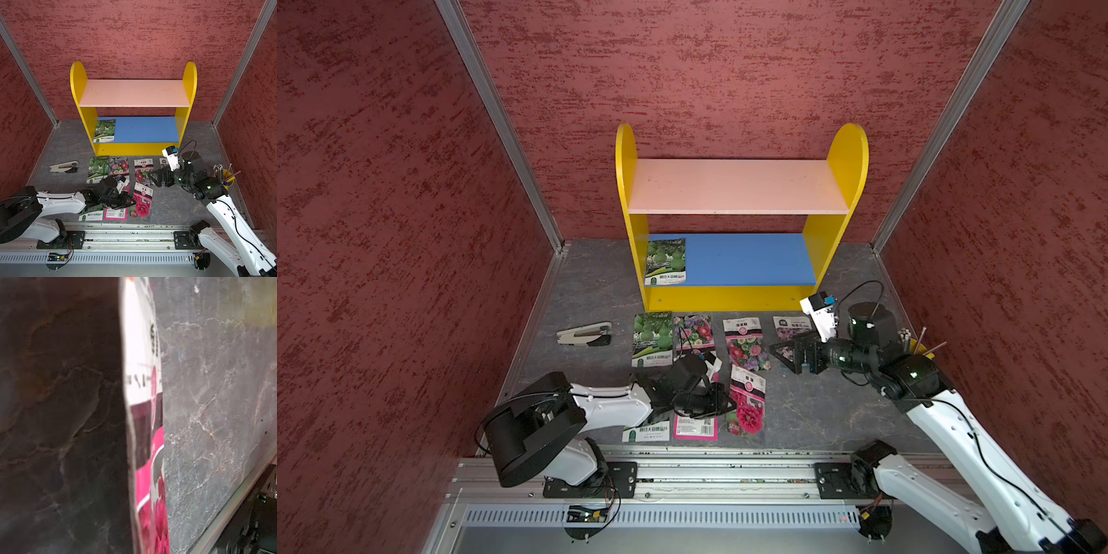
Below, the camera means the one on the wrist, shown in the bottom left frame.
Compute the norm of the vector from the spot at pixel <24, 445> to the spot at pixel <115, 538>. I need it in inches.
~3.0 in
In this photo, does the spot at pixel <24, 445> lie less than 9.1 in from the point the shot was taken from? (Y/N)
Y
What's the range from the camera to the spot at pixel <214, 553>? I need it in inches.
~10.6 in
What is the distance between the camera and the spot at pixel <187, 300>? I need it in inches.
~7.5 in
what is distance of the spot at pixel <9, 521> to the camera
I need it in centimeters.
~10.4 cm
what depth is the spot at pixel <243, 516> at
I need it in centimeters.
~30.8 cm
